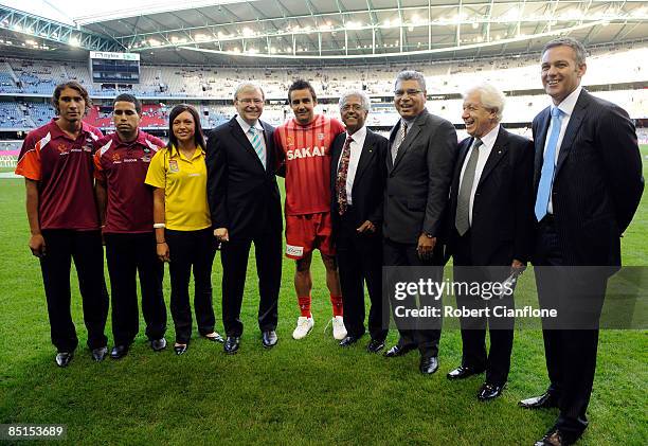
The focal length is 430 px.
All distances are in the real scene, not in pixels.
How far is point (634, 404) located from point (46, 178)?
4412mm

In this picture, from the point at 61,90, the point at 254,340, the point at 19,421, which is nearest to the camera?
the point at 19,421

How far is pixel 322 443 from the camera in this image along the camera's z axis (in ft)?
7.86

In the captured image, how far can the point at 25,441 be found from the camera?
8.09ft

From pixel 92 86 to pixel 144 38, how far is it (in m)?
8.29

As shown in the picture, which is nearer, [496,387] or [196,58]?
[496,387]

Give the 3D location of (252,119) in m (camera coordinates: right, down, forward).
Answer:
(-0.59, -0.86, 3.55)

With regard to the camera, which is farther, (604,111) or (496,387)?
(496,387)

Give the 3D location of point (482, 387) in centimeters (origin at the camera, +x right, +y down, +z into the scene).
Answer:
(106, 110, 287)

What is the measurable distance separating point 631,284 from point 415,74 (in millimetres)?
3773

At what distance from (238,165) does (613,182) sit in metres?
2.57

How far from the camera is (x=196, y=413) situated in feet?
8.91

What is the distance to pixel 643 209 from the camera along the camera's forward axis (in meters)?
9.31

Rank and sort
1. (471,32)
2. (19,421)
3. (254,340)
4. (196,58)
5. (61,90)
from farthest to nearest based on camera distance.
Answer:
(196,58) → (471,32) → (254,340) → (61,90) → (19,421)

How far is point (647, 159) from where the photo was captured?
19.0 metres

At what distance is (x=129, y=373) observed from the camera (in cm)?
325

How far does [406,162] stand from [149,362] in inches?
101

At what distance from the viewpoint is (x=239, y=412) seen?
2.71m

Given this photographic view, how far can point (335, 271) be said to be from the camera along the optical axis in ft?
13.0

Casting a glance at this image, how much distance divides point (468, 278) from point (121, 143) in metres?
2.83

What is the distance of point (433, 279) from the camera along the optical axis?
326 cm

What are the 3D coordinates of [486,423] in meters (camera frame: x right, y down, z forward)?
(0.97, 1.19, 2.54)

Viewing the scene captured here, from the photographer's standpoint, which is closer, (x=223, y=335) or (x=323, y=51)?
(x=223, y=335)
